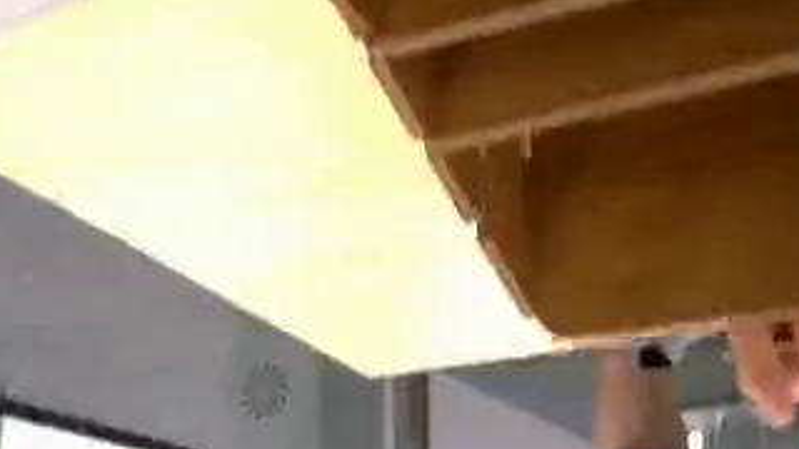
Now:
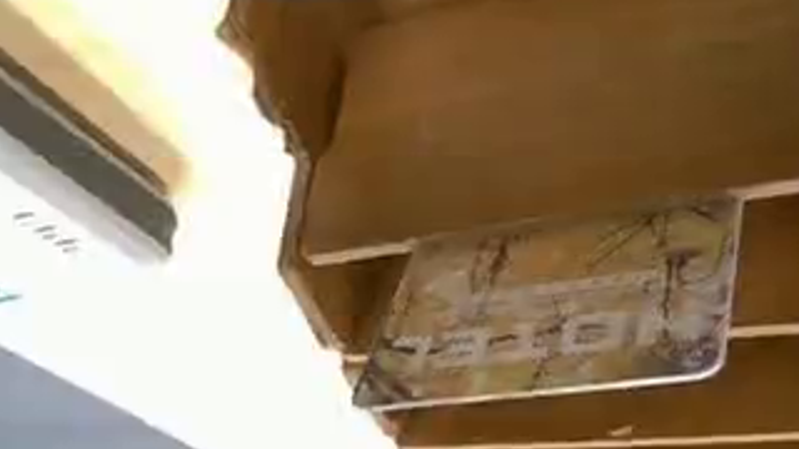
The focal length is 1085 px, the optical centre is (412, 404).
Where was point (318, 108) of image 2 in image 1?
out of view
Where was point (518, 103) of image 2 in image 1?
out of view
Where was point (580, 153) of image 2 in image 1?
out of view
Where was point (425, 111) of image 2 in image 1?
out of view
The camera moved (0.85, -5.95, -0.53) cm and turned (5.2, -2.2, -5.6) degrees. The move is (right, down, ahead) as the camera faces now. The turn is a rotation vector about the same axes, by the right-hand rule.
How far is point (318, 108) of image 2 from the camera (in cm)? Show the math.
Same point in image 1: out of view, so can't triangulate
Depth by eye ≈ 20.9 cm
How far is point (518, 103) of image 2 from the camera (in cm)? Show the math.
Same point in image 1: out of view, so can't triangulate
Depth by eye ≈ 19.0 cm
